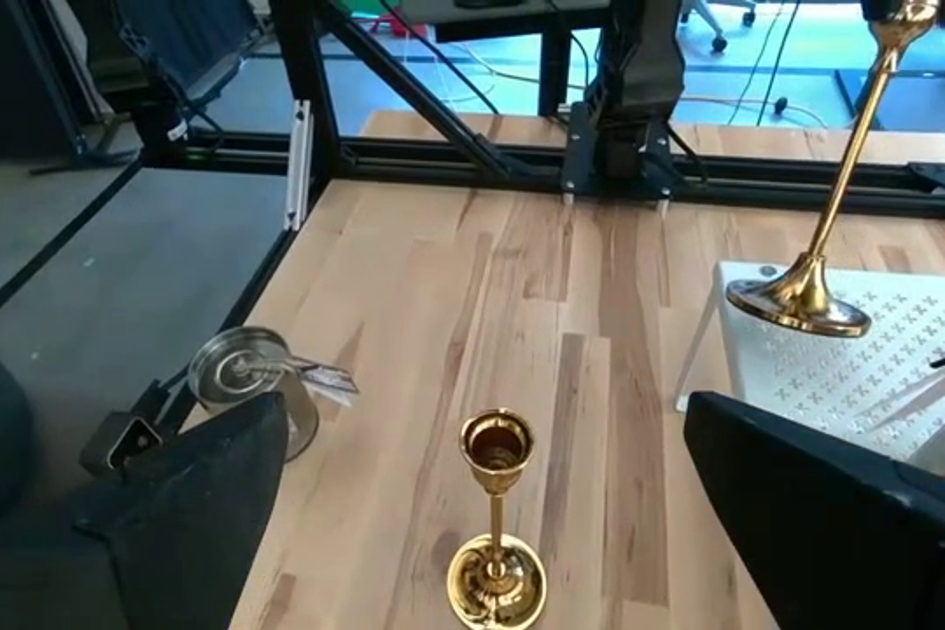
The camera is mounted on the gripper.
(1) To point directly at the gold holder located at (x=497, y=578), which way does the arm need to shift in the wrist camera view, upward or downward?
Solution: Down.
(2) Is the slim gold stem located at (x=882, y=72) higher or lower than the gripper's aim point in the wrist camera, and by what distance?
Solution: 6.9 centimetres up.
(3) How far does the hand have to reach forward to get level with the gold holder located at (x=497, y=578)?
Solution: 19.2 centimetres.
(4) Say the depth of the slim gold stem located at (x=882, y=72).
Solution: 24.9 centimetres.
(5) How far to the side of the end effector does the slim gold stem located at (x=882, y=72) lie?
Solution: 18.4 centimetres right.
